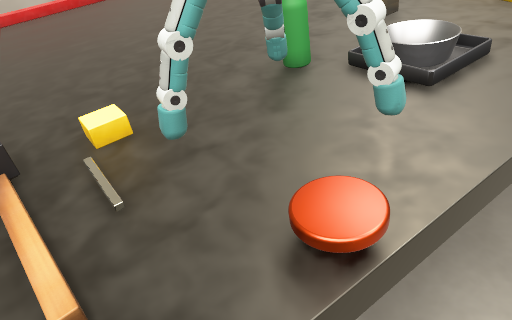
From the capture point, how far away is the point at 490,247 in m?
1.47

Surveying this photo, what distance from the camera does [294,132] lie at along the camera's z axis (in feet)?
1.75

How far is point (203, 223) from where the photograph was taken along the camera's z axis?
0.41 m

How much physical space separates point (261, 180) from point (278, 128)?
121 mm

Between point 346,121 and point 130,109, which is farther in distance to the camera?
point 130,109

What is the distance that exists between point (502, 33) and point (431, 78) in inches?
10.53

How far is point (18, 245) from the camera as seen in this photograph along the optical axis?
0.39 metres

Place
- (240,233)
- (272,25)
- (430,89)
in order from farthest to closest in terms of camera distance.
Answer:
(430,89)
(240,233)
(272,25)

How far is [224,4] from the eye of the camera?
4.220 ft

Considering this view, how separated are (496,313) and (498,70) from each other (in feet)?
3.30

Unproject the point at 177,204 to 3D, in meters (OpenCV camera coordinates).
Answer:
(-0.090, 0.051, 0.441)

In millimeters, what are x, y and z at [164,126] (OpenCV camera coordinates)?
(-51, -18, 212)

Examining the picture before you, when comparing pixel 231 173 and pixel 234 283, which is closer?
pixel 234 283

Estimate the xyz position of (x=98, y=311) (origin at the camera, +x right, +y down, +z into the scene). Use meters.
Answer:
(-0.137, 0.132, 0.334)

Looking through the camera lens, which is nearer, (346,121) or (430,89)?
(346,121)

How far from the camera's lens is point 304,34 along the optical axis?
693mm

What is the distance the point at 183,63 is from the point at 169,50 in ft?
0.03

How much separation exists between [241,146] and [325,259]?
0.739 feet

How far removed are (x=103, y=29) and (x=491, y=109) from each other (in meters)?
1.15

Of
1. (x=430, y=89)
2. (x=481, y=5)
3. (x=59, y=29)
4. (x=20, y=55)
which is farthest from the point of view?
(x=59, y=29)

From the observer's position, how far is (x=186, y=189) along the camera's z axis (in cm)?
46.2

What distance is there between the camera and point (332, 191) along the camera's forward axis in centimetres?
36.1

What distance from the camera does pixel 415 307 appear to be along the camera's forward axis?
1312mm
